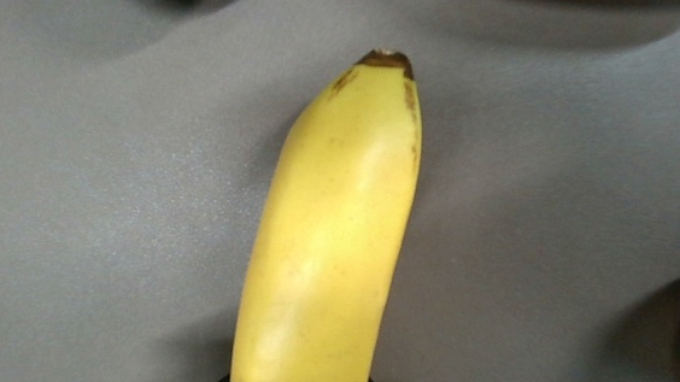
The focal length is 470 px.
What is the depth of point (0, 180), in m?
0.159
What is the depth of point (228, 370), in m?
0.167
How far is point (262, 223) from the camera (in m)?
0.123
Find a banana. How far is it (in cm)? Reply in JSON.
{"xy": [339, 201], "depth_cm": 11.2}
